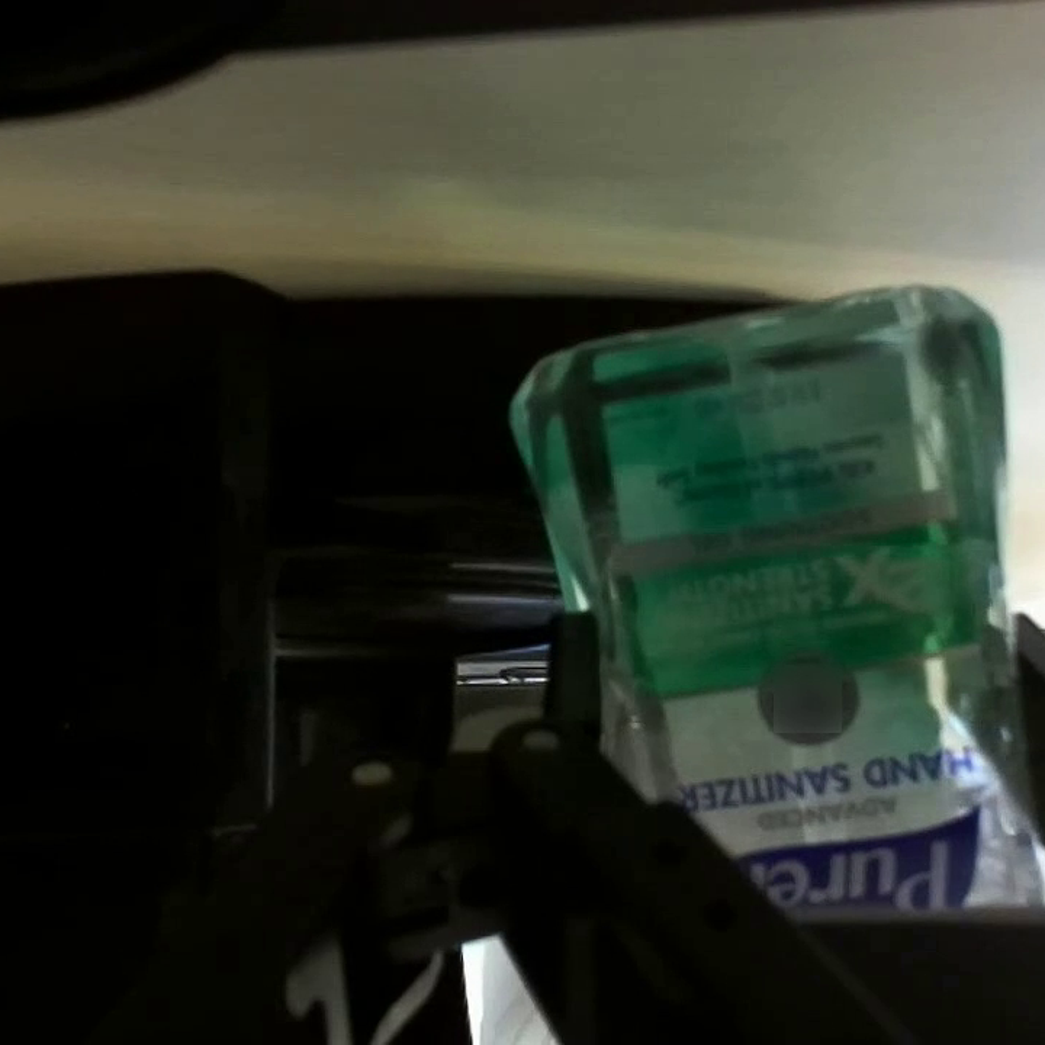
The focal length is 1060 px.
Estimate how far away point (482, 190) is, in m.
0.174
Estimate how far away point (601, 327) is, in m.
0.214
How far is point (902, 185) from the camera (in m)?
0.174
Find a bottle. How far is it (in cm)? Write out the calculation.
Pixel: (765, 447)
Edge pixels: (601, 640), (1002, 592)
Span in the image = sqrt((1002 - 601)**2 + (640 - 592)**2) = 404 px
True span ~ 5.4 cm
Depth = focal length * true span / span in the image = 1060 * 5.4 / 404 = 14.2 cm
